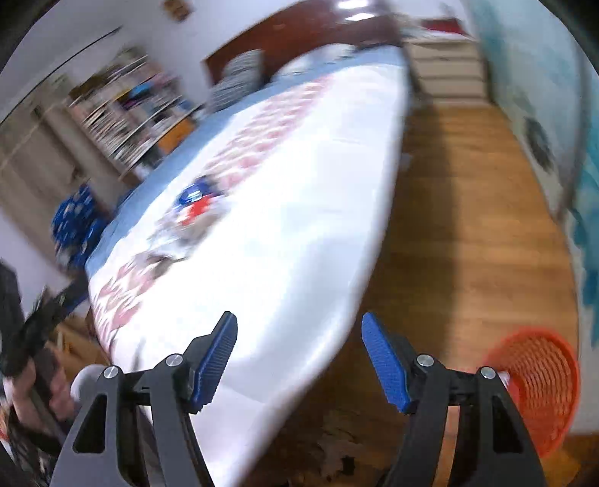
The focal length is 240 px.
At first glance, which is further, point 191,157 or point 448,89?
point 448,89

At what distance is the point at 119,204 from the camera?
1.72 m

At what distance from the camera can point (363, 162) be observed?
0.30m

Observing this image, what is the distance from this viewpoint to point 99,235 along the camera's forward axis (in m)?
1.40

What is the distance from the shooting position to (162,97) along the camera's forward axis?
79.34 inches

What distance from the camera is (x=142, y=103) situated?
5.995 feet

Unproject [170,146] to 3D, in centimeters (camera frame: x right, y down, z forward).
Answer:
(-129.9, -99.3, 197.1)

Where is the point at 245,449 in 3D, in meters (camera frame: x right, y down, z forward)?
(-0.043, 0.158, 0.125)

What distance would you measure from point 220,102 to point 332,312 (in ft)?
6.70

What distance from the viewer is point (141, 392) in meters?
0.05

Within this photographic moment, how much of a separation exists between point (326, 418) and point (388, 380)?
59.4 centimetres

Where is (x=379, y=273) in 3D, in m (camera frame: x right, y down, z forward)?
(0.257, 0.095, 0.717)

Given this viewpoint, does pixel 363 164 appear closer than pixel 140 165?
Yes

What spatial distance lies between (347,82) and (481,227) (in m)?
0.65

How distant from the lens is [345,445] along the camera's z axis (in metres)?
0.42

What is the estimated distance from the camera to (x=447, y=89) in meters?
1.06

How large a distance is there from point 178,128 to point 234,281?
2.49 meters

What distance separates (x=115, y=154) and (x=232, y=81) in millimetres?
1360

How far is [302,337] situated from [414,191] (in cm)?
86.5

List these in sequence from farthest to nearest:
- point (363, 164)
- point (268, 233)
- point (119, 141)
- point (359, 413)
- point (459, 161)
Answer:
point (119, 141) → point (459, 161) → point (359, 413) → point (363, 164) → point (268, 233)

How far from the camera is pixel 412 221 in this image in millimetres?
778

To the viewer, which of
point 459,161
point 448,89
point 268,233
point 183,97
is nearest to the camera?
point 268,233

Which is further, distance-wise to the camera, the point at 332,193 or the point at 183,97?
the point at 183,97
